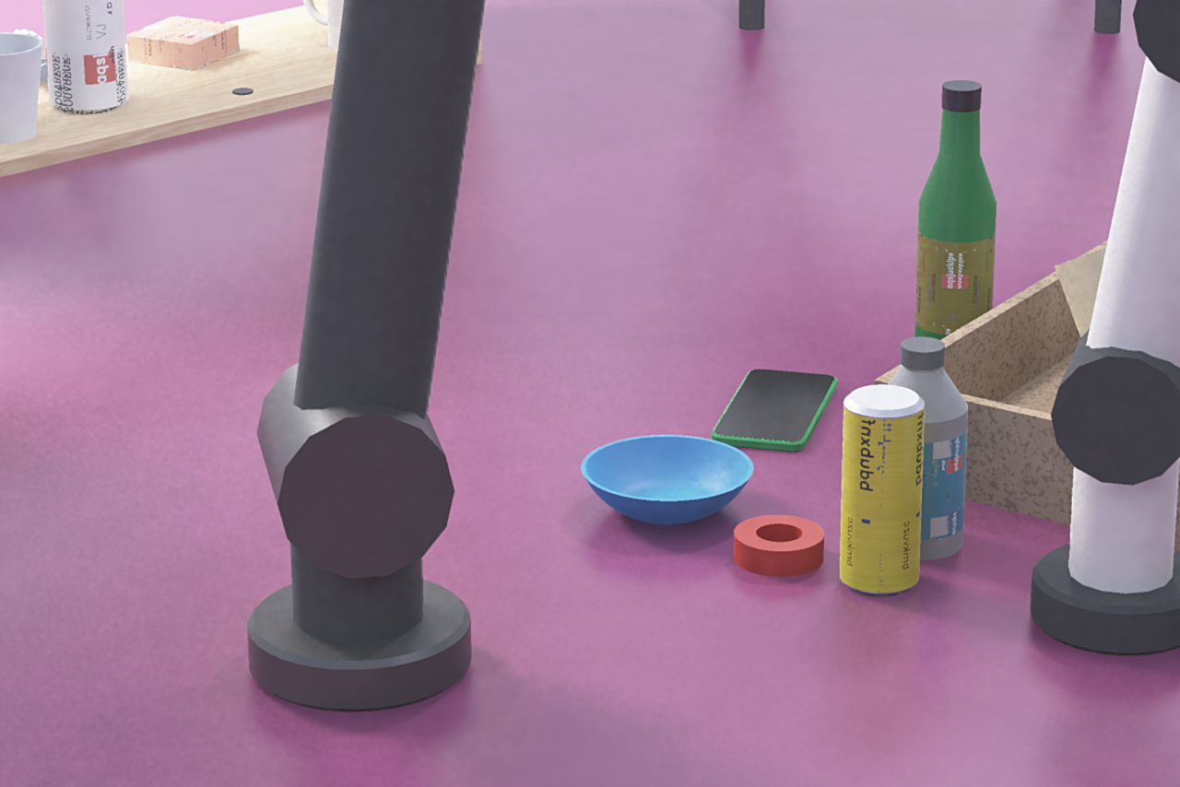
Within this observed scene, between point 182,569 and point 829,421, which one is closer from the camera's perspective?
point 182,569

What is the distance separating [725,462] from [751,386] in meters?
0.190

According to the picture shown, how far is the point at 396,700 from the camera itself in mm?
2057

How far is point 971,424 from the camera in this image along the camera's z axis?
234.4 centimetres

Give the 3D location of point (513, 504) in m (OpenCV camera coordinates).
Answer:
(-0.055, 0.079, 2.362)

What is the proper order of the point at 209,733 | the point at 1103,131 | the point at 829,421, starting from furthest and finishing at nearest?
the point at 1103,131 > the point at 829,421 > the point at 209,733

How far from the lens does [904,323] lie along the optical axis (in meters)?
2.710

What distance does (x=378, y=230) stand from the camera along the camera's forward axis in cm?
197.7

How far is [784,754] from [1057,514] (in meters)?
0.408

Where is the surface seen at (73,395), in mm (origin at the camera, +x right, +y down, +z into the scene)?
(-399, 2, 2567)

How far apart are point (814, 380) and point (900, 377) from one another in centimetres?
32.2

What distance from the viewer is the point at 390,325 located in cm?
199.9

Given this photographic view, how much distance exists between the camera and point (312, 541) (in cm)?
202.0

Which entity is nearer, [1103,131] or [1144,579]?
[1144,579]

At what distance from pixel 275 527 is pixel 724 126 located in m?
1.034

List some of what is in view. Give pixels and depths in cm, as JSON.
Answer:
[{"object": "phone", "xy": [775, 410], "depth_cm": 250.7}, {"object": "can", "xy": [881, 490], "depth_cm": 218.1}]

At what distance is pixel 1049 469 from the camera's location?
2.318 meters

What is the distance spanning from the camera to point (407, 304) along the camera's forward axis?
199.9 centimetres
